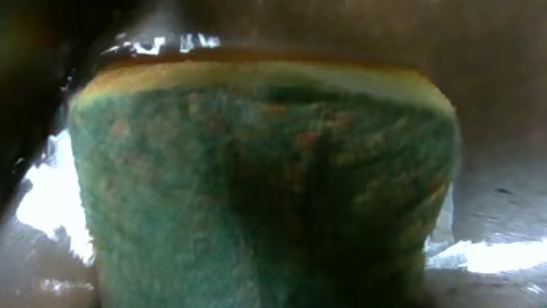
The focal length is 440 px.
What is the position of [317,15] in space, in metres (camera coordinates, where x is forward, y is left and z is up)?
(0.087, -0.009, 0.028)

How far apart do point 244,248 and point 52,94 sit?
5.0 cm

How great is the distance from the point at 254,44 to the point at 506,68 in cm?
5.5

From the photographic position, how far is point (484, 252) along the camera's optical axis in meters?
0.11

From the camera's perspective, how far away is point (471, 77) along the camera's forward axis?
9.5 centimetres

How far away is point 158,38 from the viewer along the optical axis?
8.6 centimetres

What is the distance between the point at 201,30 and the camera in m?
0.09

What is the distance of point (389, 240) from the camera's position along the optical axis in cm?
7.6

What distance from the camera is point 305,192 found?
2.85 inches

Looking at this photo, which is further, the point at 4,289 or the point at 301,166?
the point at 4,289

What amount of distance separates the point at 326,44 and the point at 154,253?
0.05 m

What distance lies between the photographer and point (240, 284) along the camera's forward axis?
0.08m

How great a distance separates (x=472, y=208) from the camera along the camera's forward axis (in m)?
0.10

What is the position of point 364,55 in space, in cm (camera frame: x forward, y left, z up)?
(9.1, -1.9, 2.1)

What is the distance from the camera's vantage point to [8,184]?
0.09 m

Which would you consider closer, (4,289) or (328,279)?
(328,279)

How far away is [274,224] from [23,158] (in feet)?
0.19

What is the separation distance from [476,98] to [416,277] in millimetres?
43

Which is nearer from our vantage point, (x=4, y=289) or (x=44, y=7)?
(x=44, y=7)

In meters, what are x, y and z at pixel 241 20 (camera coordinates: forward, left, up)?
(0.086, 0.006, 0.027)
